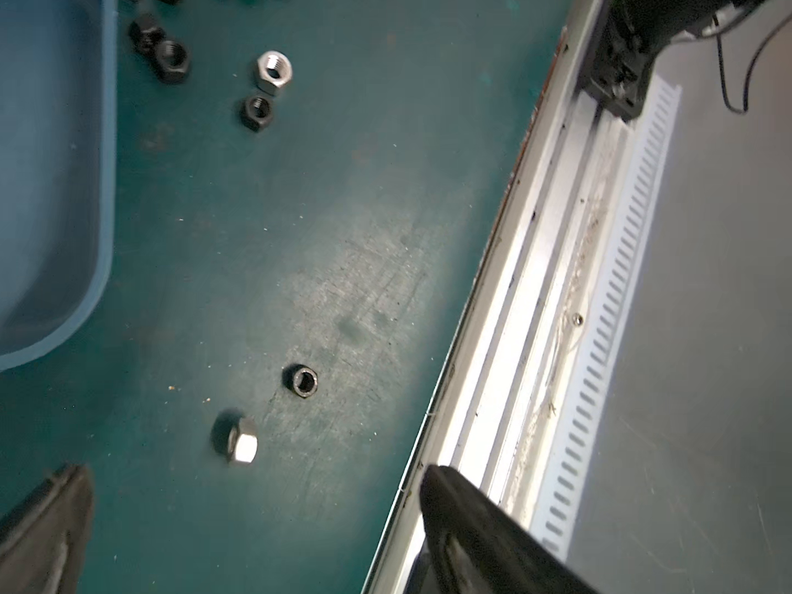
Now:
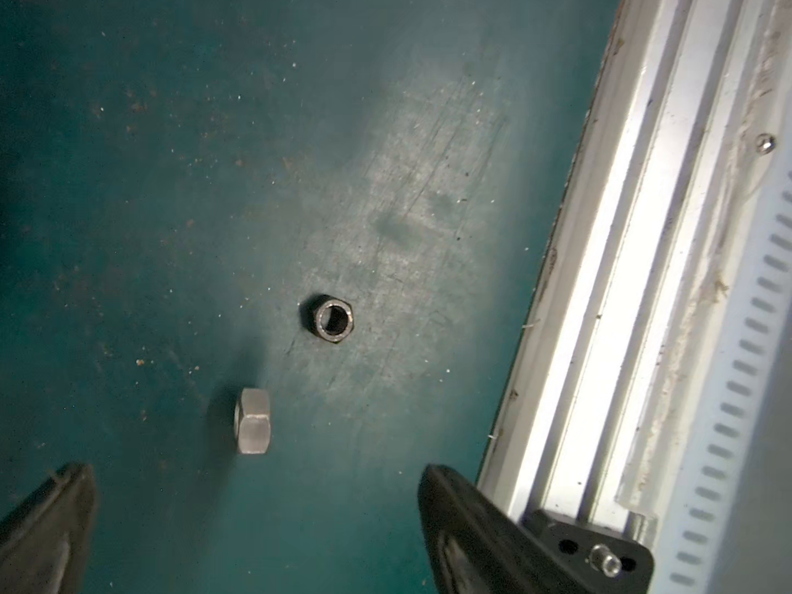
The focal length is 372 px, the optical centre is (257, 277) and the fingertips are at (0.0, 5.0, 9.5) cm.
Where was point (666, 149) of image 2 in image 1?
[520, 311]
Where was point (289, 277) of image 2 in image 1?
[279, 349]
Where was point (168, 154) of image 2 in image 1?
[216, 254]
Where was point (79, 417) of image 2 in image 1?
[121, 420]
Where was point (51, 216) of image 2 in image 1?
[134, 278]
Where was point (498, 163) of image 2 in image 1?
[418, 300]
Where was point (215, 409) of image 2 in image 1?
[215, 432]
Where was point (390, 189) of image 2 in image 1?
[350, 303]
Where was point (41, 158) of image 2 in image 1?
[135, 241]
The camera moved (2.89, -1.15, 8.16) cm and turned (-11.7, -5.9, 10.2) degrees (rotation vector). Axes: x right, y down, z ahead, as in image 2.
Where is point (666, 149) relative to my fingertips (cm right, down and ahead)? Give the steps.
Same point in image 1: (520, 311)
Lens distortion: small
Without the rotation = (520, 311) rotated by (11.7, 5.9, -10.2) degrees = (582, 179)
Shift in x = 582 - 666 = -84 px
Pixels from centre = 582 - 257 = 325 px
Depth = (focal length × move right - pixels from centre × move ahead) / shift = (372 × 2.89 - 325 × 8.16) / (-84) = (1075.08 - 2652) / (-84) = -1576.92 / (-84) = 18.8 cm
Right of the camera ≈ 20.8 cm
Down from the camera ≈ -6.0 cm
Offset = (right, down, depth) - fingertips = (20.8, -6.0, 18.8) - (0.0, 5.0, 9.5) = (20.8, -11.0, 9.3) cm
Between the fingers? no
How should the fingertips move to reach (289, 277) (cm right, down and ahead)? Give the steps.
Same point in image 1: (279, 349)
Lens distortion: small
Without the rotation = (279, 349) rotated by (11.7, 5.9, -10.2) degrees = (323, 265)
Shift in x = 323 - 289 = 34 px
Pixels from centre = 323 - 257 = 66 px
Depth = (focal length × move right - pixels from centre × move ahead) / shift = (372 × 2.89 - 66 × 8.16) / 34 = (1075.08 - 538.56) / 34 = 536.52 / 34 = 15.8 cm
Right of the camera = (x - centre x) × depth / focal length = (289 - 257) × 15.8 / 372 = 1.4 cm
Down from the camera = (y - centre y) × depth / focal length = (277 - 277) × 15.8 / 372 = 0.0 cm
Offset = (right, down, depth) - fingertips = (1.4, 0.0, 15.8) - (0.0, 5.0, 9.5) = (1.4, -5.0, 6.3) cm
Between the fingers? no
